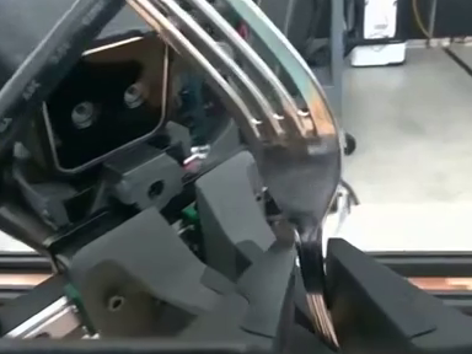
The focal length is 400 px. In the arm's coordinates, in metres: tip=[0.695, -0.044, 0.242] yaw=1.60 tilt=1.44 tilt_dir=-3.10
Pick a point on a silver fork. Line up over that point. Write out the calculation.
Silver fork: at (287, 108)
Where the gripper would land: (307, 252)
Error right in the picture ≈ -0.003 m
Error up in the picture ≈ 0.004 m
Picture right, in the arm's axes = (cos(yaw), sin(yaw)) = (cos(1.60), sin(1.60)) = (-0.029, 1.000)
Picture up, in the arm's axes = (-sin(yaw), cos(yaw)) = (-1.000, -0.029)
Move = error right * picture right + error up * picture up = -0.003 * (-0.029, 1.000) + 0.004 * (-1.000, -0.029) = (-0.004, -0.003) m
Target = tip + move = (0.695, -0.044) + (-0.004, -0.003) = (0.691, -0.047) m
Length of the move = sqrt((-0.004)^2 + (-0.003)^2) = 0.005 m
Lined up already (within 0.02 m)? 0.005 < 0.02, so yes
